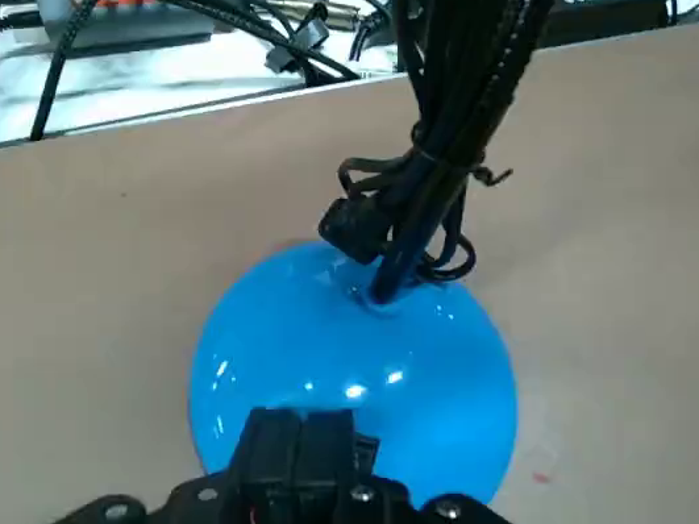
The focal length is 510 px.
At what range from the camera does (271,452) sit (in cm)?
11.9

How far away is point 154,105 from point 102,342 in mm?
146

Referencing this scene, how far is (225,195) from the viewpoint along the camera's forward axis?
10.20 inches

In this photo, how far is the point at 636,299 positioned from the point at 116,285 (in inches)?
10.20

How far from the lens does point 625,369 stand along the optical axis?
0.813ft

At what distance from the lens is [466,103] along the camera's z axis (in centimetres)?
12.7

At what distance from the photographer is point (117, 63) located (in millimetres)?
301

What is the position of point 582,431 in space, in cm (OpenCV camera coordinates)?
(10.5, 7.6, 22.9)

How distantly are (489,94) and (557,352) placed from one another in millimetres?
162

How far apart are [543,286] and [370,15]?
207mm

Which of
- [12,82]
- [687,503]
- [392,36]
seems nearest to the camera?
[687,503]

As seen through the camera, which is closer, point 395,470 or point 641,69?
point 395,470

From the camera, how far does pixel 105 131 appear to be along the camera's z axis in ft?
0.874

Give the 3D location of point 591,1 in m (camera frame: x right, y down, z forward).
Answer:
(0.162, -0.174, 0.348)

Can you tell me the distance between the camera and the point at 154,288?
9.02 inches

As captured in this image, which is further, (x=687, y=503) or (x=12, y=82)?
(x=12, y=82)

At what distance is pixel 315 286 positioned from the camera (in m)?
0.230

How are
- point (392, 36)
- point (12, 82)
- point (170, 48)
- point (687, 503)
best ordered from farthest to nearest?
point (392, 36) > point (170, 48) > point (12, 82) > point (687, 503)

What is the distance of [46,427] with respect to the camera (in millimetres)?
194

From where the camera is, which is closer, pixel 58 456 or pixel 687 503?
pixel 58 456

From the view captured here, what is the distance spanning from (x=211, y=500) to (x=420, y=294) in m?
0.153

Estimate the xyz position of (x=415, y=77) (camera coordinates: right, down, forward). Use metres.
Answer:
(0.016, -0.046, 0.129)

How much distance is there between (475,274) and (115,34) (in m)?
0.248
